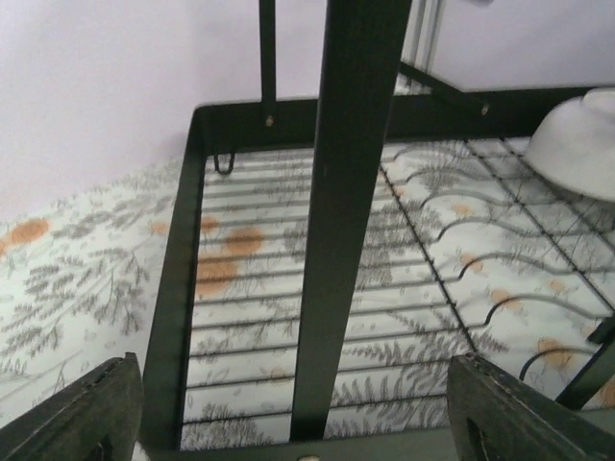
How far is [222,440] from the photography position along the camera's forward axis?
20.4 cm

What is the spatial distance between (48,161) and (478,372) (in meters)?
0.360

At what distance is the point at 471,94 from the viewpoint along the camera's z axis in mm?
367

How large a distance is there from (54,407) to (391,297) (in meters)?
0.232

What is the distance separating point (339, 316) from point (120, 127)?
33.0 cm

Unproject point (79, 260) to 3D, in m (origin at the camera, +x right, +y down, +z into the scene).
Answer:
(-0.168, 0.022, 0.296)

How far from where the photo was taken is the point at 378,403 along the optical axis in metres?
0.221

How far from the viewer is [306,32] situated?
0.442 m

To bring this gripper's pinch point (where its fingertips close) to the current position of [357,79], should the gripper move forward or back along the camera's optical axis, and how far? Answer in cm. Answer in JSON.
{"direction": "back", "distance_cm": 3.4}

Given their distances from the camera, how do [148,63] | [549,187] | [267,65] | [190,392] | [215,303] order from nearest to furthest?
1. [190,392]
2. [215,303]
3. [267,65]
4. [148,63]
5. [549,187]

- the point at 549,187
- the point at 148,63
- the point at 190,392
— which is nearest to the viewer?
the point at 190,392

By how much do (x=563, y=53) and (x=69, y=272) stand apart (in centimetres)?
52.4

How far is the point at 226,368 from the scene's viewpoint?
23.4 cm

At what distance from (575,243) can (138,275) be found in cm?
32.2

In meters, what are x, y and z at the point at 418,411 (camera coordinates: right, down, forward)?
(0.057, 0.094, 0.218)

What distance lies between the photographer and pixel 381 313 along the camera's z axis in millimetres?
267

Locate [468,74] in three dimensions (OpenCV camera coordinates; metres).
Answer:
(0.205, -0.200, 0.540)

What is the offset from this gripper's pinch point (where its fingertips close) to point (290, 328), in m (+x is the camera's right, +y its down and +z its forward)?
(-0.007, 0.026, 0.161)

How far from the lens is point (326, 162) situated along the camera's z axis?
0.229 feet

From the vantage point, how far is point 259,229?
1.075ft

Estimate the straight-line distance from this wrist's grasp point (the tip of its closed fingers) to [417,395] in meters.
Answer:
0.154

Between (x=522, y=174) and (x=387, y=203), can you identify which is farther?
(x=522, y=174)

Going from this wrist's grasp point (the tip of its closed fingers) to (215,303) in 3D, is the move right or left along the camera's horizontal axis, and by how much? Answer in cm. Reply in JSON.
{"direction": "left", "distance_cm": 5.7}

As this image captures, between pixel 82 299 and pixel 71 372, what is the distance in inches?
2.20

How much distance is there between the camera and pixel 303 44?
45.1 cm

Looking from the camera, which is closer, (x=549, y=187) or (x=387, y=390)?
(x=387, y=390)

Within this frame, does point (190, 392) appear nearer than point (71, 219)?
Yes
